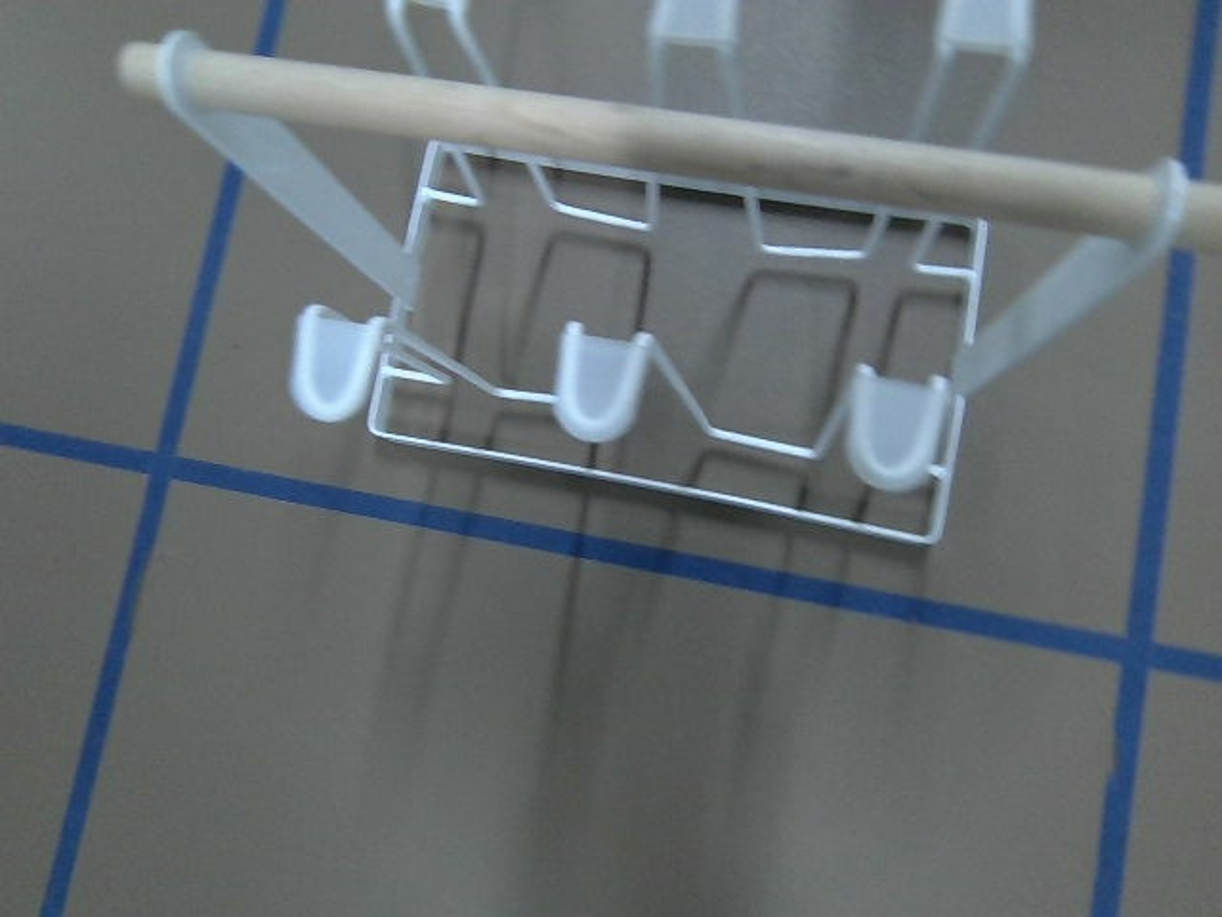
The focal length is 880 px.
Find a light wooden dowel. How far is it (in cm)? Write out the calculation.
Pixel: (913, 176)
Edge pixels: (188, 79), (1153, 208)
Apparent size = √((1153 - 188)² + (208 - 79)²) = 974 px
Real size ≈ 21.1 cm
Distance from the camera = focal length × real size / apparent size = 880 × 21.1 / 974 = 19.1 cm
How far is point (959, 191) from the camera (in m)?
0.18
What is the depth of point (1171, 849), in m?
0.32
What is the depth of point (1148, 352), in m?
0.35
